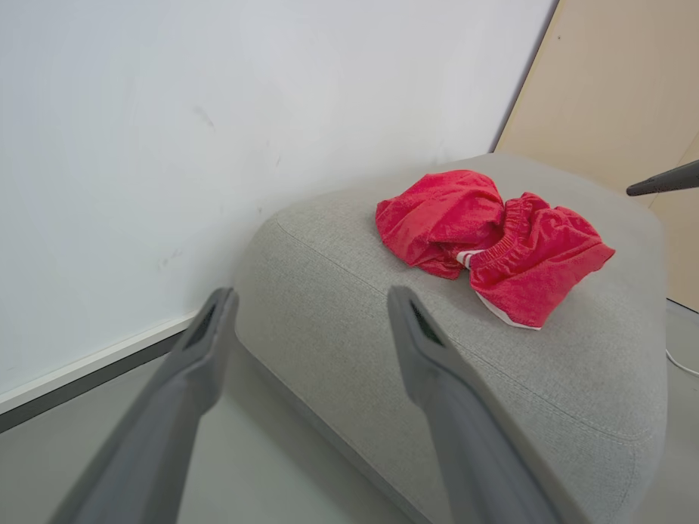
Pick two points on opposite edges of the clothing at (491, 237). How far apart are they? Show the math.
Physical span ≈ 20.8 cm
Opposite edges: (409, 189), (573, 286)
Apparent span = √((573 - 409)² + (286 - 189)²) = 191 px
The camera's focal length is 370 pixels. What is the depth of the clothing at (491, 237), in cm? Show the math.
Depth = focal length · physical span / apparent span = 370 · 20.8 / 191 = 40.3 cm
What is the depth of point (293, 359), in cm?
52.8
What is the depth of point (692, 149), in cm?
100.8
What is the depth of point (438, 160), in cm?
121.0
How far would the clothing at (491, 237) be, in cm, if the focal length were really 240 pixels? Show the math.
Depth = focal length · physical span / apparent span = 240 · 20.8 / 191 = 26.1 cm
